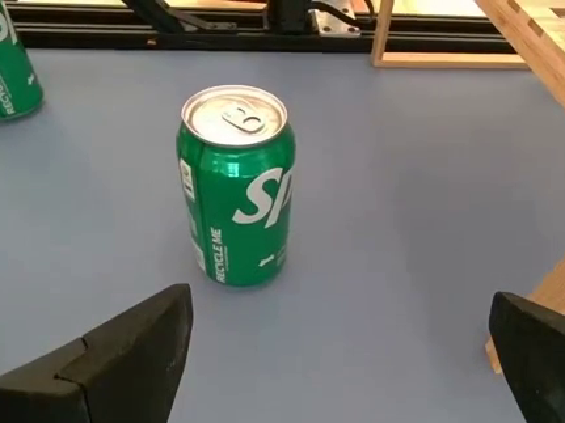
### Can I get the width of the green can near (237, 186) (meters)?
0.060 meters

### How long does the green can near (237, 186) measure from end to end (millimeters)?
127 millimeters

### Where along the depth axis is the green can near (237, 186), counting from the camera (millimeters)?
220 millimeters

